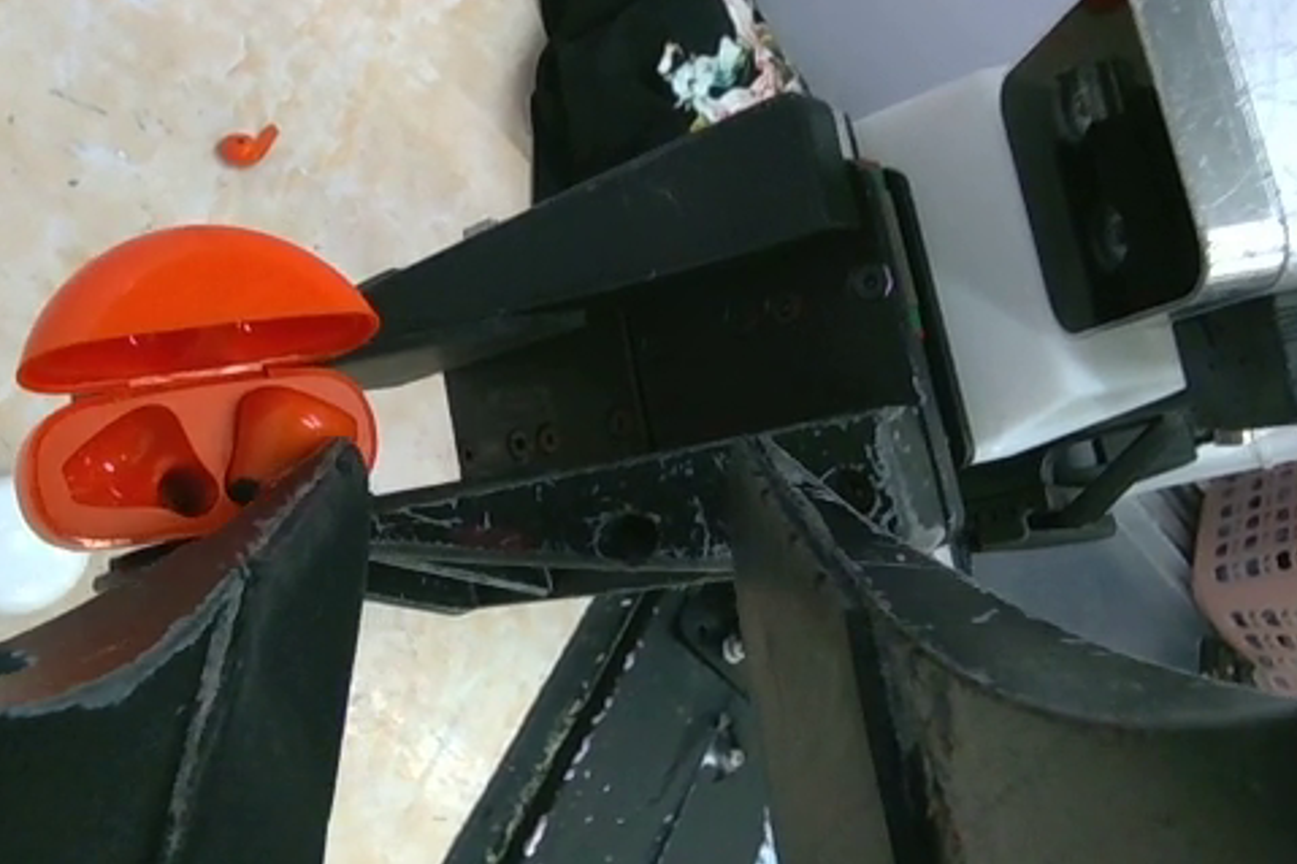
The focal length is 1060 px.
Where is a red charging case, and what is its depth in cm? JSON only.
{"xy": [185, 342], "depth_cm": 14.4}
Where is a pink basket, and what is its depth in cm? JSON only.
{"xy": [1268, 529], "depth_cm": 81.1}
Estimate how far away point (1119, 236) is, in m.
0.135
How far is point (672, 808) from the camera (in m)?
0.503
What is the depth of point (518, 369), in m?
0.204
